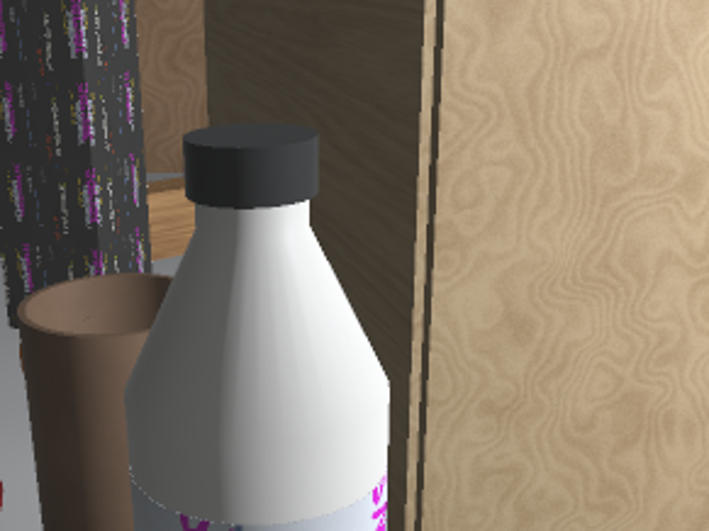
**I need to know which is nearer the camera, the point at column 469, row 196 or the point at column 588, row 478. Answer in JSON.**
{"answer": "point at column 469, row 196"}

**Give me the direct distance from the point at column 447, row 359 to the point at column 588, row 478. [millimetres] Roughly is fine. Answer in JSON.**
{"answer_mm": 79}

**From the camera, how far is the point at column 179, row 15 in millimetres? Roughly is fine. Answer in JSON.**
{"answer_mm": 1073}

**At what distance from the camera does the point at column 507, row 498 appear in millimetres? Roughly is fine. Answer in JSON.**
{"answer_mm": 367}

